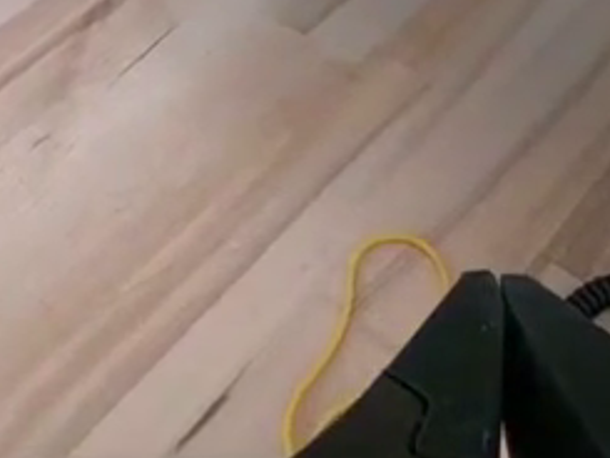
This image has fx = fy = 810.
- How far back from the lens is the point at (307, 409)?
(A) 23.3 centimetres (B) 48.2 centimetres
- A
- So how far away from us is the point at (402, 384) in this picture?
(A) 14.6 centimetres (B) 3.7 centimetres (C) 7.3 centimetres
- C
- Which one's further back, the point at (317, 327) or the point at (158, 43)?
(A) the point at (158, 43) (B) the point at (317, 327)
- A
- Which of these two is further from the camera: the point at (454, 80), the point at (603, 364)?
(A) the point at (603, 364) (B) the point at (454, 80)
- B
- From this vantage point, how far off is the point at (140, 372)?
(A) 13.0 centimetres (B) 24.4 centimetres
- B
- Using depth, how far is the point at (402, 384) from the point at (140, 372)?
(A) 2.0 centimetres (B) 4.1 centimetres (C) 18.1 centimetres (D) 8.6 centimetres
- C
